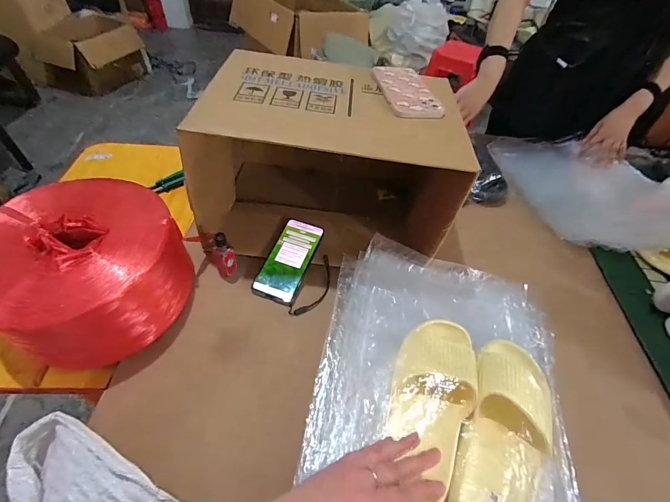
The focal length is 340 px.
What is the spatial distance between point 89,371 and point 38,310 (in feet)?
0.403

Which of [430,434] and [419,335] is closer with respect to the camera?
[430,434]

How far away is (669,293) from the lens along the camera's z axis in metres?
0.608

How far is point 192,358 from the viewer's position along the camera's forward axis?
50.1 cm

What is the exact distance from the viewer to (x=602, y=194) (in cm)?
85.7

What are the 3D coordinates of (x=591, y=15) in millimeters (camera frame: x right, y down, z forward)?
(710, -651, 928)

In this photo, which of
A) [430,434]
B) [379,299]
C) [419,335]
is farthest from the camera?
[379,299]

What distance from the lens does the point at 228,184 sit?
2.035 feet

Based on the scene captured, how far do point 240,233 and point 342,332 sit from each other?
26.3cm

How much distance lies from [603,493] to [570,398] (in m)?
0.130

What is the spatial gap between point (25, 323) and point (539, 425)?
61.5 cm

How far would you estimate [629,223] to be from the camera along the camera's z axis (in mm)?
802

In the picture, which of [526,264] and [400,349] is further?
[526,264]

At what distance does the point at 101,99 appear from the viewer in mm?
2245

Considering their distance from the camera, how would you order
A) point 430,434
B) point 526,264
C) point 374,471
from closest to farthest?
point 374,471 < point 430,434 < point 526,264

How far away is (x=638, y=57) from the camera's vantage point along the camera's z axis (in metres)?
0.882

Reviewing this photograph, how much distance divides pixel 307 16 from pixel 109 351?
1842mm

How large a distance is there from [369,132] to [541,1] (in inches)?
33.87

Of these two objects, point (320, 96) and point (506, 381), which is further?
point (320, 96)

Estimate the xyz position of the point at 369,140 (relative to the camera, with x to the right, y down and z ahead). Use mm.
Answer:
(51, -162, 492)

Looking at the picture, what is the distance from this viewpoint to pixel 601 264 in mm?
710

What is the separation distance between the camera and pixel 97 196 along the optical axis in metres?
0.518

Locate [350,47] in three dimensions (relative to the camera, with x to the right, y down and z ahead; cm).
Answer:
(5.8, -75.7, 125.1)
